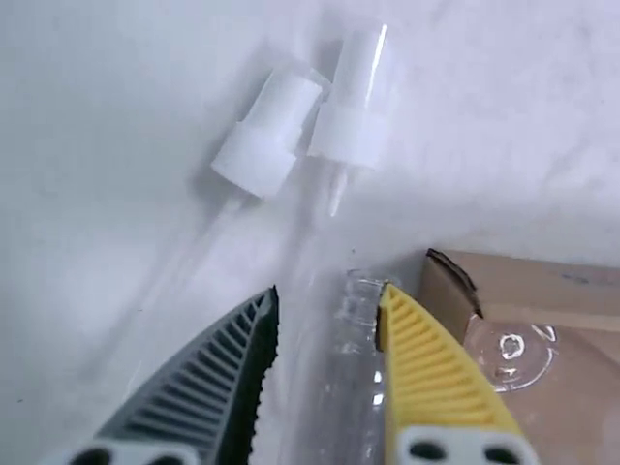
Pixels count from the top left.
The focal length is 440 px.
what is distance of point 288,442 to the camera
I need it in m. 0.177 metres
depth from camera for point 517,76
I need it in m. 0.154 metres
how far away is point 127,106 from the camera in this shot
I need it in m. 0.150 metres
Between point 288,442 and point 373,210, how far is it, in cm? 9.9 centimetres
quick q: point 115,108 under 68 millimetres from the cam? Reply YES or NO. NO
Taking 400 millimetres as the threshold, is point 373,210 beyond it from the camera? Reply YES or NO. NO
